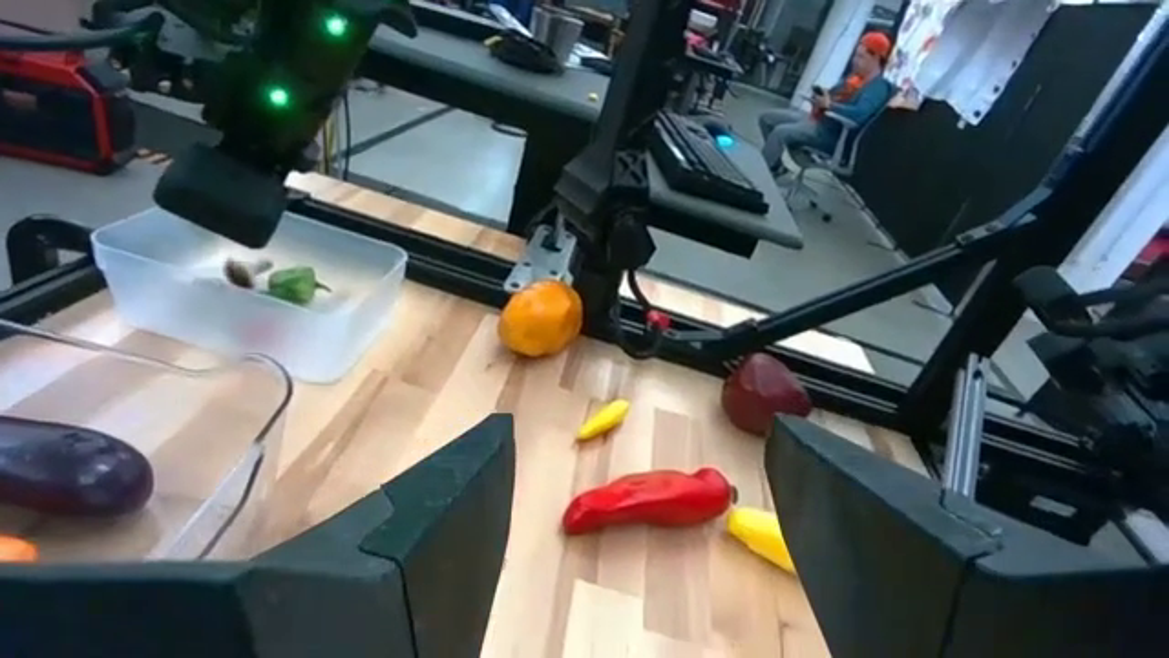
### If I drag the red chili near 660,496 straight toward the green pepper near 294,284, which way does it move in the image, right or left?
Left.

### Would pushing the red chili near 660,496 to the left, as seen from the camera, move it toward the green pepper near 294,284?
Yes.

